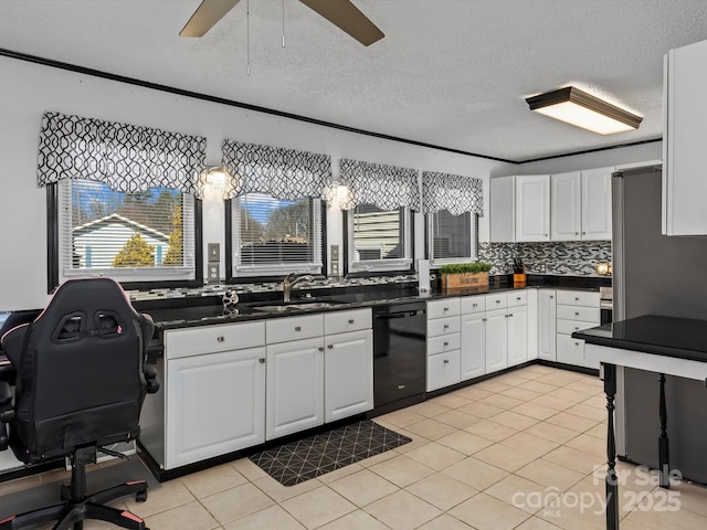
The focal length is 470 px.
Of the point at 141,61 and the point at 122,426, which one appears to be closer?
the point at 122,426

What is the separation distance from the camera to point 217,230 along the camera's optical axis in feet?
11.7

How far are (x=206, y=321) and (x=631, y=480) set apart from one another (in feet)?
8.67

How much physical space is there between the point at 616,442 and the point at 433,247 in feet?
8.96

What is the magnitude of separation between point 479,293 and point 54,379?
364 centimetres

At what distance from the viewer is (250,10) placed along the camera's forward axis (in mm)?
2273

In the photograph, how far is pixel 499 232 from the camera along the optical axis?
5.79 metres

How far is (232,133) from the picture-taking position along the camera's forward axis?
11.9 ft

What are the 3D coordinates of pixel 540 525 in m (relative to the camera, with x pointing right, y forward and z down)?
(0.90, 2.26, 1.26)

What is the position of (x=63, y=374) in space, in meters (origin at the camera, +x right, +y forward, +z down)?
(-1.24, 2.00, 0.47)

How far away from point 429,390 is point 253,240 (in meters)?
2.00

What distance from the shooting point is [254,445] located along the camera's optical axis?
3018 mm

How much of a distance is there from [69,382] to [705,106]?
2671 mm

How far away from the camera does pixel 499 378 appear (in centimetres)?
486

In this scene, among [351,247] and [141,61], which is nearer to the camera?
[141,61]

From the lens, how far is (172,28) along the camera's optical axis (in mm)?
2457

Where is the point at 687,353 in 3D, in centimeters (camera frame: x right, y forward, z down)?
(128, 179, 34)

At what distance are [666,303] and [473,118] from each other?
2.24 m

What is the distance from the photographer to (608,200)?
5066mm

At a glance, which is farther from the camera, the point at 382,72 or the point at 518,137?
the point at 518,137

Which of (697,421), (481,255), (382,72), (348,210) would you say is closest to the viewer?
(697,421)

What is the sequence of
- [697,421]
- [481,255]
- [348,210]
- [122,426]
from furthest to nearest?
1. [481,255]
2. [348,210]
3. [697,421]
4. [122,426]

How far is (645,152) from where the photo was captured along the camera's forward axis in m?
5.11
